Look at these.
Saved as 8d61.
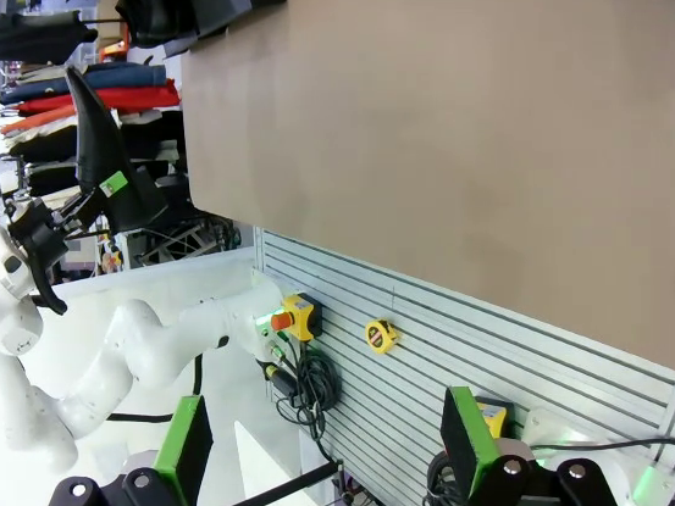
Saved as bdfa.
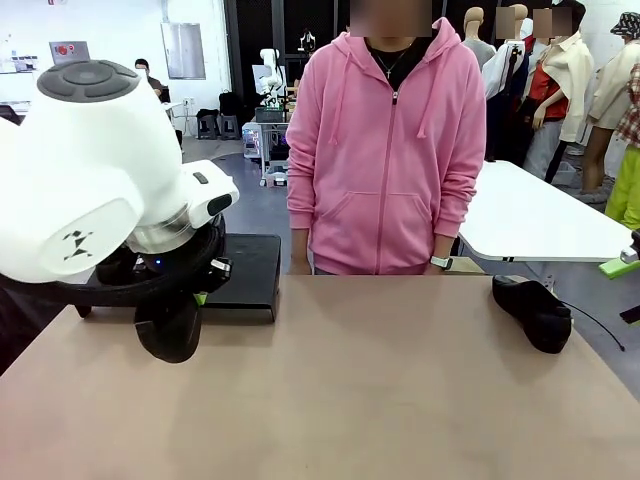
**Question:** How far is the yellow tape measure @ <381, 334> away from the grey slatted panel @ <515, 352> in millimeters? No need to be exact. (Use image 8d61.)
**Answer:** around 263 millimeters

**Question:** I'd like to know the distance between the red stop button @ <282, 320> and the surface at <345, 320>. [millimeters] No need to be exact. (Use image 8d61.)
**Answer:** around 140 millimeters

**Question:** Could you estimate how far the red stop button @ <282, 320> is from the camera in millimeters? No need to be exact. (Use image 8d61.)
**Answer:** around 926 millimeters

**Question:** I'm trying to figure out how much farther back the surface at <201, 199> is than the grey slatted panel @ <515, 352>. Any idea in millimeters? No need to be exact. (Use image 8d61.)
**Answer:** around 457 millimeters

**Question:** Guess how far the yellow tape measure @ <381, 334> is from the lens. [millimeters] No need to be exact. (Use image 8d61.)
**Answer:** around 767 millimeters

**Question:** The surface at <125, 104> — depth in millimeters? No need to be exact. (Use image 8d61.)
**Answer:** around 1613 millimeters

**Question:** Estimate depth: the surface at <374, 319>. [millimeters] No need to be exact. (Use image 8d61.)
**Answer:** around 812 millimeters

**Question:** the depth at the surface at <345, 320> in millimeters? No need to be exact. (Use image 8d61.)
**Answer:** around 885 millimeters

